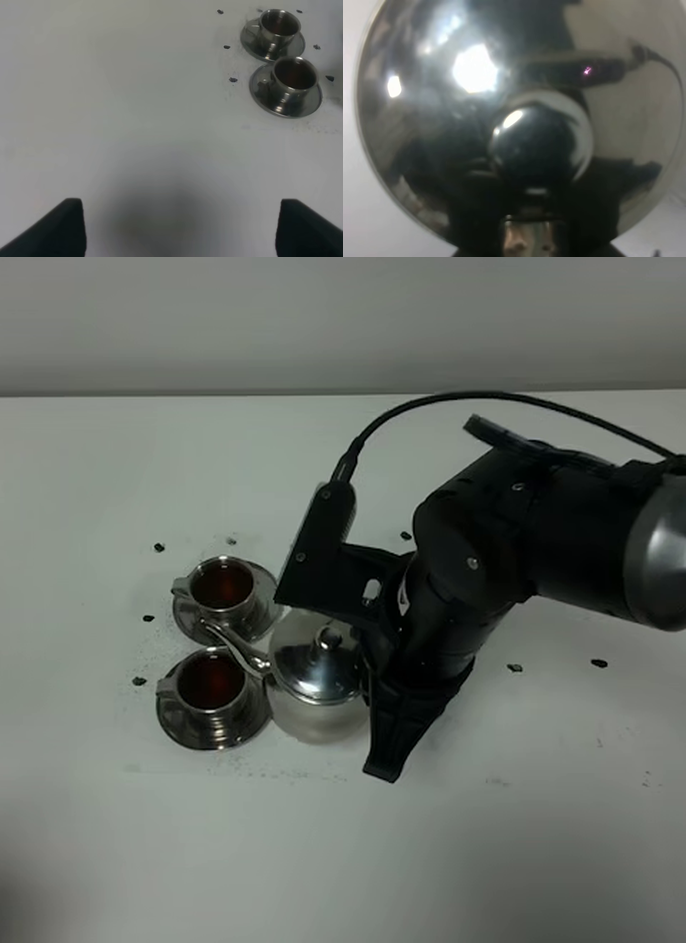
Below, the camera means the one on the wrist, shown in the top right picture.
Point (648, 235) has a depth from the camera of 24.3 centimetres.
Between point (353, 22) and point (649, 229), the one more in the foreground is point (353, 22).
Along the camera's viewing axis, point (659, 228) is 24.4 centimetres out.
